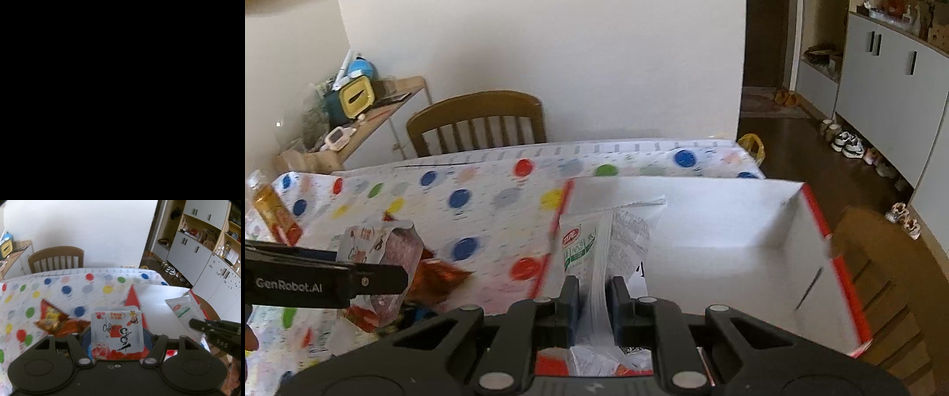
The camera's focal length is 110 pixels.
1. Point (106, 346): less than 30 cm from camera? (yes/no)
yes
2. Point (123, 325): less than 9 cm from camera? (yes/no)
no
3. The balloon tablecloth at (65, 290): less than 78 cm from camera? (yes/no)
yes
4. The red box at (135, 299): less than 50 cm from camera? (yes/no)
yes
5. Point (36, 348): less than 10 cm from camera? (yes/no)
yes
